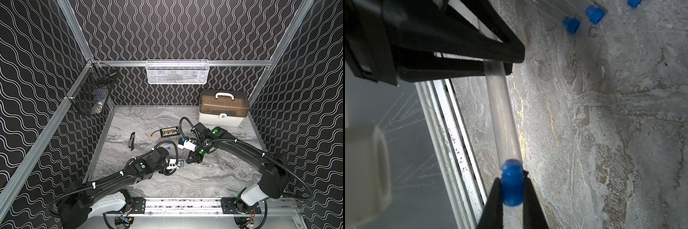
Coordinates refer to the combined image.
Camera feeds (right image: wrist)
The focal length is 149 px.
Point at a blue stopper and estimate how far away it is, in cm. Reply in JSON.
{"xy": [512, 188], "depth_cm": 8.3}
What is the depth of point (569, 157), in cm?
21.4
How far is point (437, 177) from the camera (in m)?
0.308
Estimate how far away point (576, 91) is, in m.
0.207
